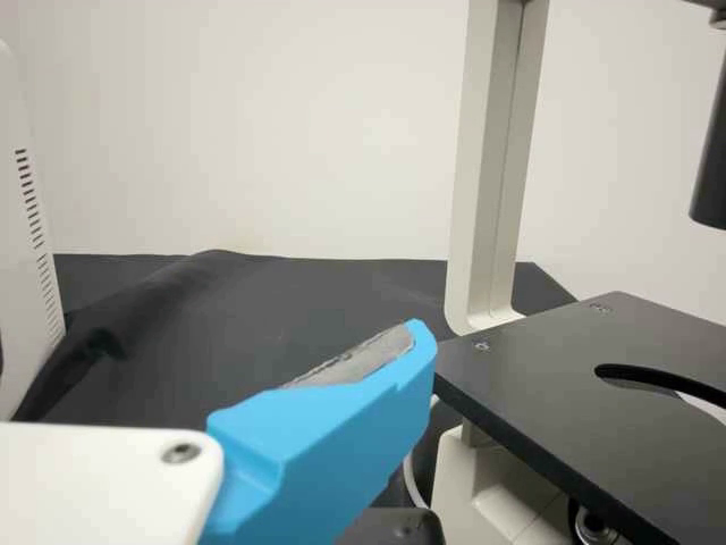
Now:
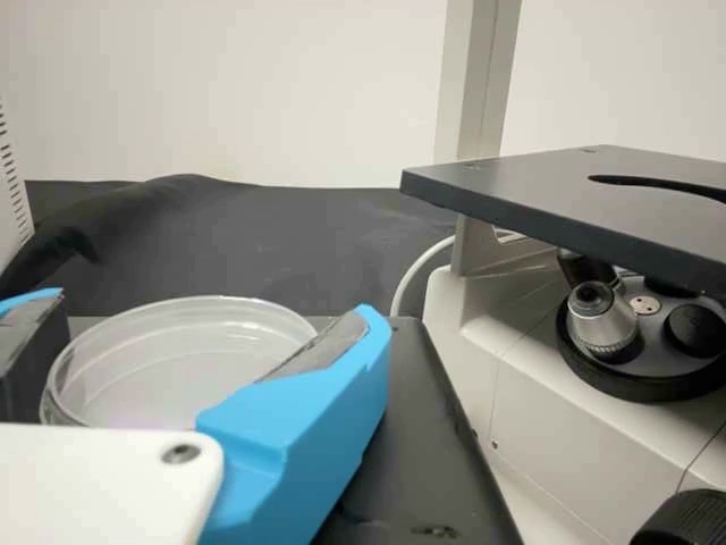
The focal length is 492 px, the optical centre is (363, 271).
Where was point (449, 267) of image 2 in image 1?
[459, 434]
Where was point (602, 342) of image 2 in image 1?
out of view
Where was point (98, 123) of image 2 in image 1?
[132, 201]
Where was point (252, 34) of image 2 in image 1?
[278, 119]
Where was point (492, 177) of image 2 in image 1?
[501, 370]
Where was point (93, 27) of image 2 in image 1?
[130, 115]
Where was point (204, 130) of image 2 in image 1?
[231, 206]
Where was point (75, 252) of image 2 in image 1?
[103, 353]
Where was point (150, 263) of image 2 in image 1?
[174, 359]
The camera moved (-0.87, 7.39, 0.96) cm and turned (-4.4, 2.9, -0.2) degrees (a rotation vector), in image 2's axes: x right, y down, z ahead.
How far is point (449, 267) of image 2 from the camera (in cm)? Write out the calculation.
Same point in image 1: (459, 434)
Lens distortion: small
Without the rotation = (459, 434) rotated by (4.4, -2.9, 0.2) degrees = (431, 392)
Disparity in y = 392 − 267 = 125 px
Pixels from centre = 392 − 271 = 121 px
Depth = (focal length × move down − pixels from centre × move ahead) / disparity = (492 × 7.39 − 121 × 0.96) / 125 = (3635.88 − 116.16) / 125 = 3519.72 / 125 = 28.2 cm
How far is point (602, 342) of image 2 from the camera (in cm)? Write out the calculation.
Same point in image 1: out of view, so can't triangulate
Depth by eye ≈ 20.5 cm
